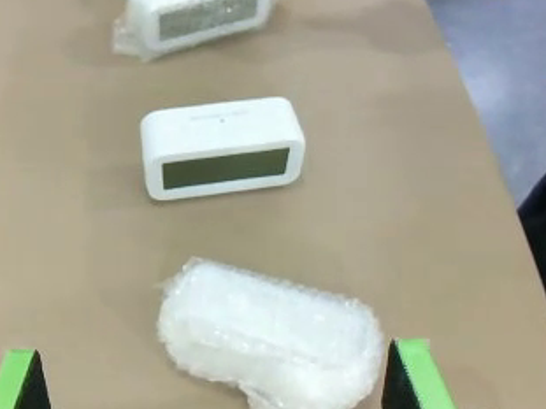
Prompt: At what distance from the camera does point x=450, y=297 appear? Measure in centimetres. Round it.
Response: 54 centimetres.

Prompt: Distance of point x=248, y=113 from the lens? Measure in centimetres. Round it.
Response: 53 centimetres.

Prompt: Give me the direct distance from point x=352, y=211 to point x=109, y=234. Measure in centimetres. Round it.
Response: 22 centimetres.

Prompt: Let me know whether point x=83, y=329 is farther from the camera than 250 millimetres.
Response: Yes.

